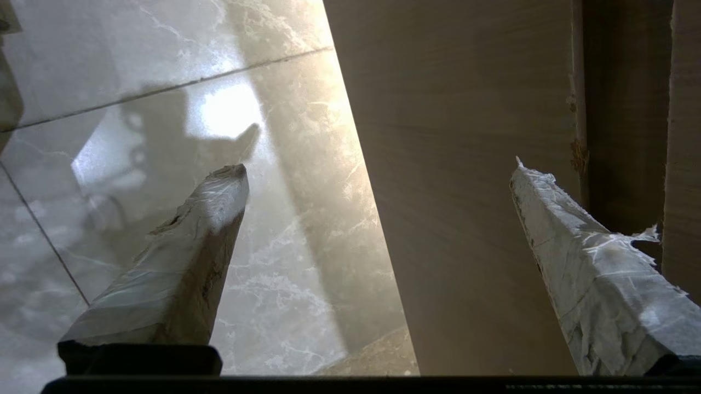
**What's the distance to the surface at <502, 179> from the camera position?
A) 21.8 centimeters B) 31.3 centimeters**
A) 21.8 centimeters

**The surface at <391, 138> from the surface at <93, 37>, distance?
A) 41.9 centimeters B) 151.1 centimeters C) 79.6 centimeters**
A) 41.9 centimeters

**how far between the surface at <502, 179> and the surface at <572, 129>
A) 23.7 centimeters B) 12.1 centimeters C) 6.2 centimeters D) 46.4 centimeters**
C) 6.2 centimeters

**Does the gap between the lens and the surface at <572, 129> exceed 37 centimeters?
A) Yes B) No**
B) No

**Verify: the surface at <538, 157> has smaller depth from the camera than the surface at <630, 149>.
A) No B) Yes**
A) No

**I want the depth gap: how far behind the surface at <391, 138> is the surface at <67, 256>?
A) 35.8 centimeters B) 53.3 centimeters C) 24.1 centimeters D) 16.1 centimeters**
D) 16.1 centimeters

